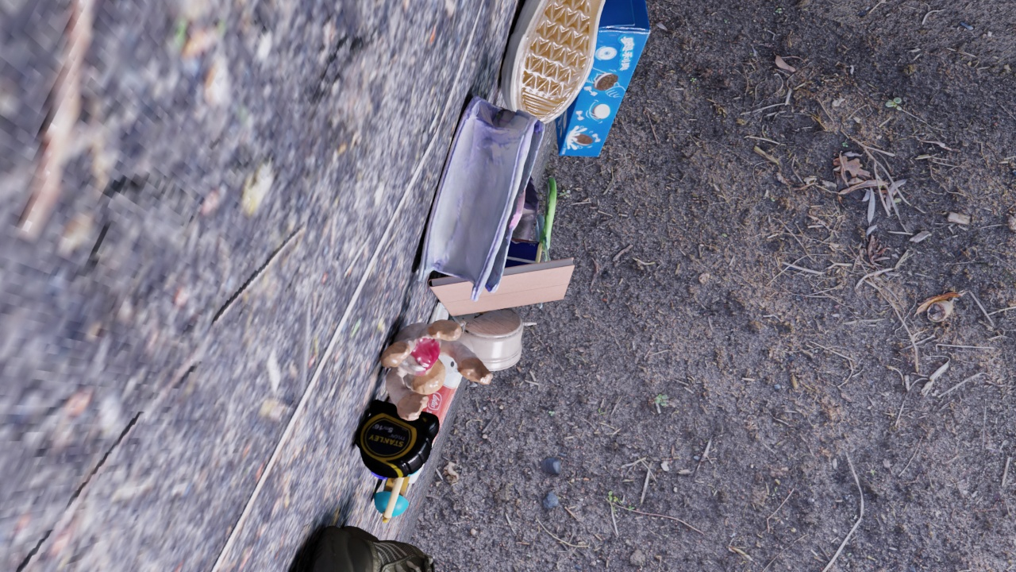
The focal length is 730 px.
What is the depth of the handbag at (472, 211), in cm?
62.1
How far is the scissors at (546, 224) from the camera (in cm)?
95.3
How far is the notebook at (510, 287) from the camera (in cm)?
79.9
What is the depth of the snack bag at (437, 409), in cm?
101.2
